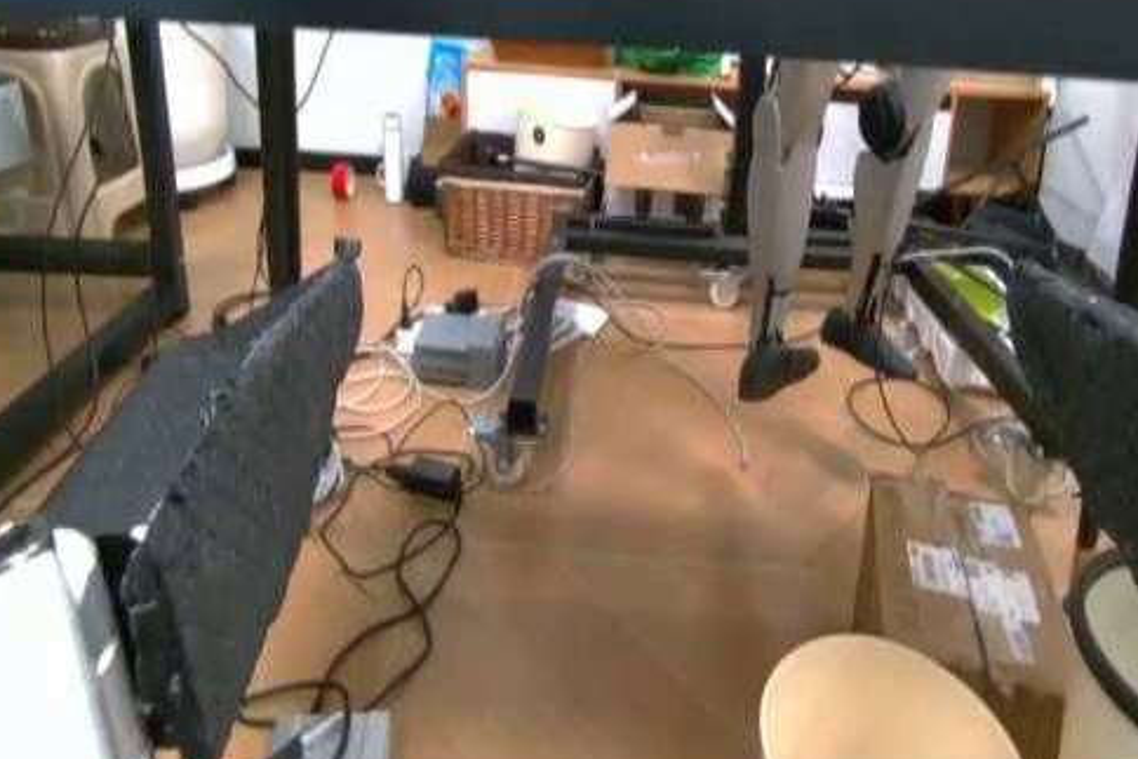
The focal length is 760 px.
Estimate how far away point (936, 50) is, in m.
0.261
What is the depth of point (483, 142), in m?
2.385
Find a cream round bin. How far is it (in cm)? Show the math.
Pixel: (859, 706)
Edge pixels: (760, 708), (983, 705)
Apparent size = sqrt((983 - 760)**2 + (708 - 705)**2) = 223 px
Real size ~ 20.9 cm
Distance = focal length * real size / apparent size = 760 * 20.9 / 223 = 71.2 cm
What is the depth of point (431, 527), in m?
1.291
